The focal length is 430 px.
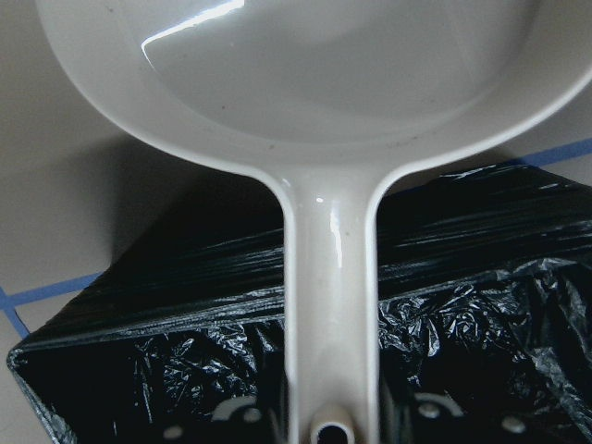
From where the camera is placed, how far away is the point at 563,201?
0.201 metres

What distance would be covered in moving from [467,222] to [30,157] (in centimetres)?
26.6

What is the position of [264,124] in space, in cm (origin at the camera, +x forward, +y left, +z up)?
(19.4, 1.5, 4.5)

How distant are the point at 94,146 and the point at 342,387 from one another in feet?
0.731

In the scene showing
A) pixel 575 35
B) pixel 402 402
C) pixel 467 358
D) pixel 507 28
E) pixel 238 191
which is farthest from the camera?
pixel 467 358

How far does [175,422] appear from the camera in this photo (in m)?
0.107

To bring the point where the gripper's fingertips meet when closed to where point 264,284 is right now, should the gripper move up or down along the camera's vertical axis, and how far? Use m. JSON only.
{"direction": "up", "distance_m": 0.029}

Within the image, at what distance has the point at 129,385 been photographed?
28.1 centimetres

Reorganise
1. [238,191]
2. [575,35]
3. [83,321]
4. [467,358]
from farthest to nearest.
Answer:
[467,358]
[238,191]
[83,321]
[575,35]

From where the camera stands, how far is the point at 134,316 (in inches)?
8.12

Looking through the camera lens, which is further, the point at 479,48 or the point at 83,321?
the point at 83,321

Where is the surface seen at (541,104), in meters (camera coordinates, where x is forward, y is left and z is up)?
(0.149, -0.085, 0.042)

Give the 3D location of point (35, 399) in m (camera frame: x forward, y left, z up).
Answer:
(0.223, 0.137, -0.092)

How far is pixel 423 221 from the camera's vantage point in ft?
0.720

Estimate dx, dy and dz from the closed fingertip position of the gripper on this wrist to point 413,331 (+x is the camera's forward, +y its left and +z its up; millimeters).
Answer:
(146, -70, -19)

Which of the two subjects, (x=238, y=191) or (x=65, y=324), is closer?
(x=65, y=324)

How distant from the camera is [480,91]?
190mm

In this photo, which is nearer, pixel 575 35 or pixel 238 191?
pixel 575 35

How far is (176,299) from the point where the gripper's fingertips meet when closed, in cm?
8.9

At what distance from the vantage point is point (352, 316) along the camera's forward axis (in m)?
0.133

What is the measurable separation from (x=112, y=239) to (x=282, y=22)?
18.8cm

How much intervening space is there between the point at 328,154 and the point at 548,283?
0.139 metres

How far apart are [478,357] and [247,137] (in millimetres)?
232

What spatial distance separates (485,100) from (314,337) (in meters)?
0.128

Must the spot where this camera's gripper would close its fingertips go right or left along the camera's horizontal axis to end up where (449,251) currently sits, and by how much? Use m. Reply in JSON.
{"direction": "right", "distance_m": 0.054}

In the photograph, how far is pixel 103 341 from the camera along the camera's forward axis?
0.679ft

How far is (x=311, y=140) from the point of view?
19.7 centimetres
